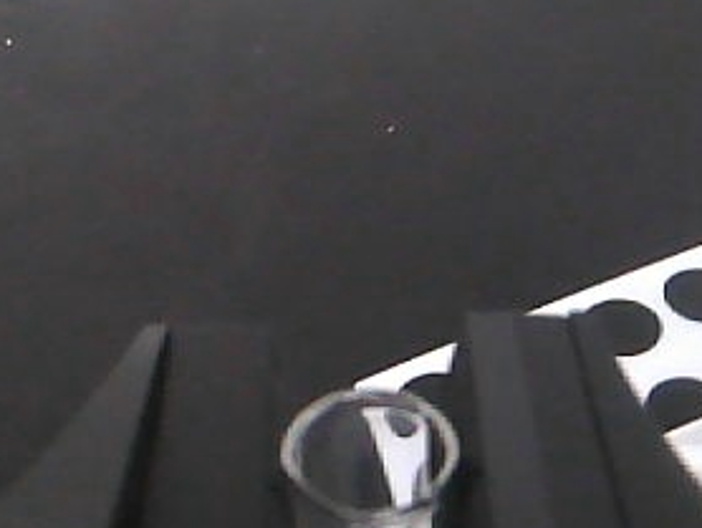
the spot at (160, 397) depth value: 0.104 metres.
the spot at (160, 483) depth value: 0.095 metres.
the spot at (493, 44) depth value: 0.651 metres.
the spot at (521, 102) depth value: 0.612 metres.
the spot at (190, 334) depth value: 0.115 metres.
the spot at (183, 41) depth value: 0.685 metres.
